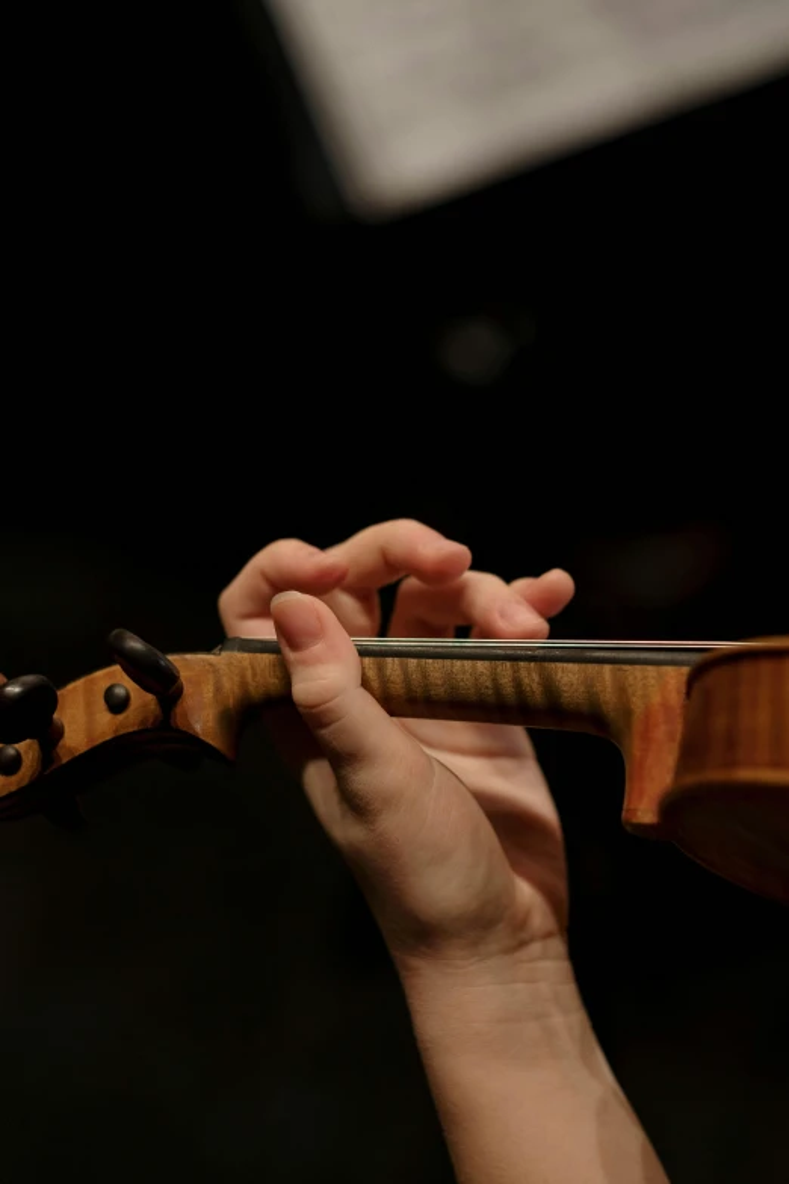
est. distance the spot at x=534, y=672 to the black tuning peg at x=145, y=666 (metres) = 0.11
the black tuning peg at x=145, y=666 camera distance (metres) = 0.33
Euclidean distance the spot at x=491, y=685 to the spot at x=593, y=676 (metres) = 0.03
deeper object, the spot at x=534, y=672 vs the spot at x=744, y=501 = spot at x=744, y=501
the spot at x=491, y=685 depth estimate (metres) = 0.31
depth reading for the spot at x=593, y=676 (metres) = 0.29
